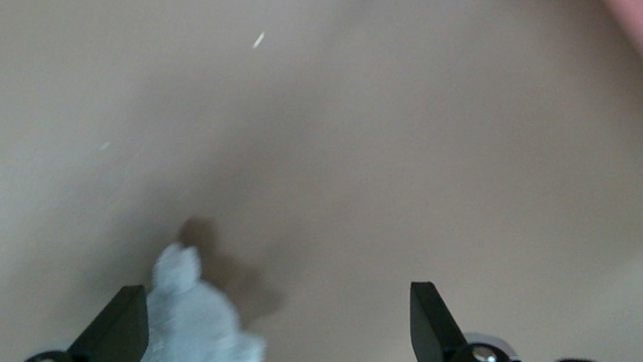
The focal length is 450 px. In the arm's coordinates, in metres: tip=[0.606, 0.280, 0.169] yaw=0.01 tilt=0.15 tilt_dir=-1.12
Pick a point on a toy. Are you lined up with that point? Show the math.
Toy: at (197, 345)
Where the gripper would land: (277, 152)
Offset right in the image ≈ -0.061 m
Offset up in the image ≈ -0.130 m
Image right, in the arm's axes = (cos(yaw), sin(yaw)) = (cos(0.01), sin(0.01)) = (1.000, 0.010)
Image up, in the arm's axes = (-sin(yaw), cos(yaw)) = (-0.010, 1.000)
Move = offset right * image right + offset up * image up = -0.061 * (1.000, 0.010) + (-0.130) * (-0.010, 1.000) = (-0.060, -0.131) m
Goal = tip + move = (0.606, 0.280) + (-0.060, -0.131) = (0.546, 0.149) m
Length of the move = sqrt((-0.060)^2 + (-0.131)^2) = 0.144 m
Lined up (within 0.02 m)? 0.144 >= 0.02, so no
